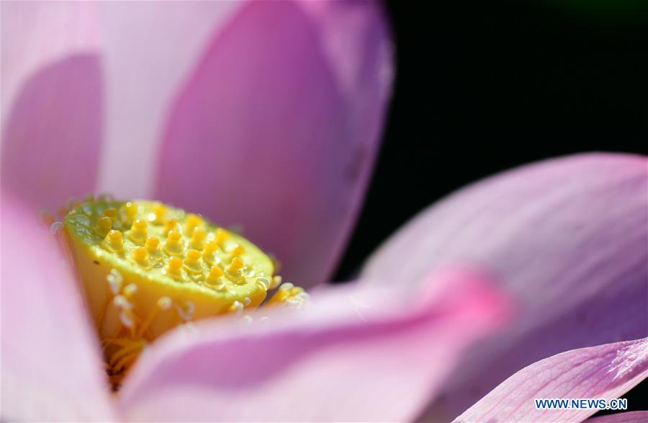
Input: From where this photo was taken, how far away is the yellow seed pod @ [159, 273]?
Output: About 0.185 metres from the camera.
